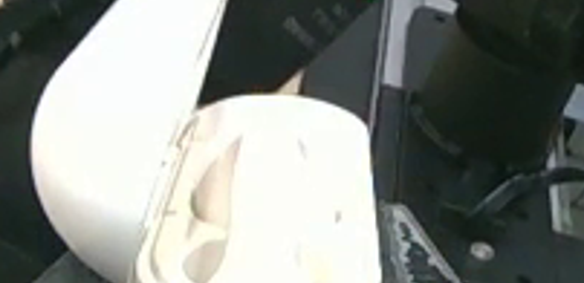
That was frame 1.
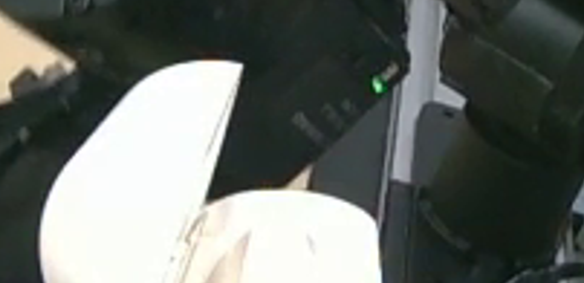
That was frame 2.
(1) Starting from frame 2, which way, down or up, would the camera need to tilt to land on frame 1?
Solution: Down.
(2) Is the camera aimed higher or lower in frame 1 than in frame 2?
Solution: Lower.
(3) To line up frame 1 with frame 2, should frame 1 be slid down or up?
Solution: Down.
